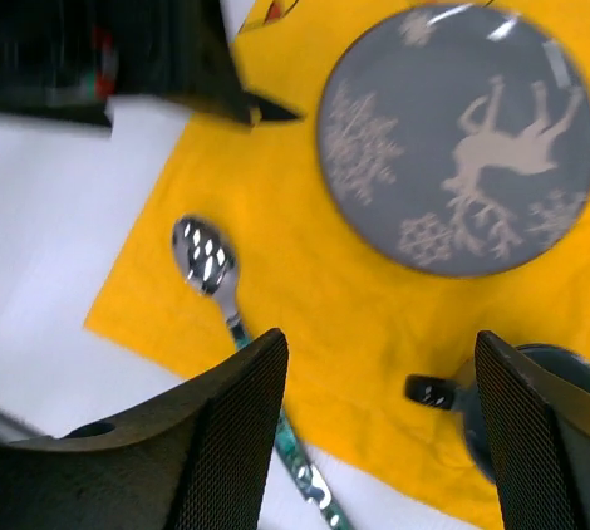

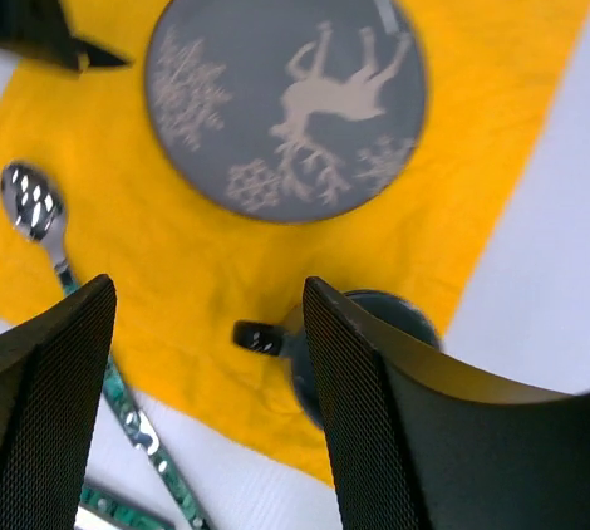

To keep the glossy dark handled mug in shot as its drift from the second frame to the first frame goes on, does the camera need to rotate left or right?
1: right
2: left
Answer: 1
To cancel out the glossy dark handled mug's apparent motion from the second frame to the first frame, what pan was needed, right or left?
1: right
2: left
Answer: 1
